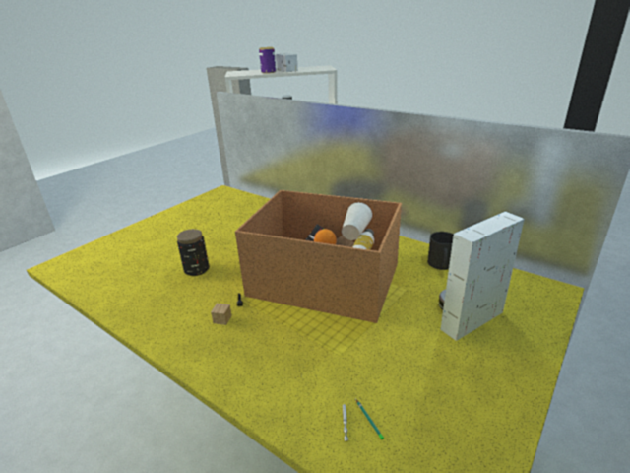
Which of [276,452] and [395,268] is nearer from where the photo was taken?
[276,452]

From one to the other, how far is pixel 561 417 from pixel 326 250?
1436 millimetres

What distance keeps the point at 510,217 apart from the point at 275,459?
1.295 metres

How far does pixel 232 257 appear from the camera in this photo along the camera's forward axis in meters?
1.430

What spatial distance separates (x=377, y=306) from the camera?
3.535ft

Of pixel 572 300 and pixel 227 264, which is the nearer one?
pixel 572 300

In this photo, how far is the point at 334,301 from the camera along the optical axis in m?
1.119

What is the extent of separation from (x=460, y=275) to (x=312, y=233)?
1.518 ft

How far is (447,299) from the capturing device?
101.8cm

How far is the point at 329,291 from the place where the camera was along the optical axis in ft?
3.638

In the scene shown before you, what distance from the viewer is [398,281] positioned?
126.9 centimetres

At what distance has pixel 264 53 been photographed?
1.939 meters

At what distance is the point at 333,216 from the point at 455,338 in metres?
0.529

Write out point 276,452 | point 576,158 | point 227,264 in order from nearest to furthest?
1. point 276,452
2. point 576,158
3. point 227,264

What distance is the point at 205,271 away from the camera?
1.344 m

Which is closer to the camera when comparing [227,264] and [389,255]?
[389,255]

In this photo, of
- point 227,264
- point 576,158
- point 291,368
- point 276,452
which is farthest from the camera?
point 227,264

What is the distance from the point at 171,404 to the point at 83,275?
0.833 metres

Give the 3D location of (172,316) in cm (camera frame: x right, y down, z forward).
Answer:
(-40.0, 22.6, 116.4)

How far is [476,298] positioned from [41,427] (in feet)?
6.275

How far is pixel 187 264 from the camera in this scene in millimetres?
1311

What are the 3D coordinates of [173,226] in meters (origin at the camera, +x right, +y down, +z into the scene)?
(-0.567, -0.041, 1.660)

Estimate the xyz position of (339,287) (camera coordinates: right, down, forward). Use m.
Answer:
(0.064, 0.134, 1.091)
